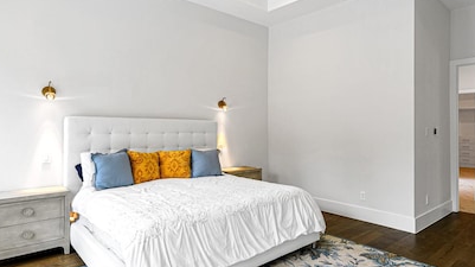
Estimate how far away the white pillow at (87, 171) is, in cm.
345.1
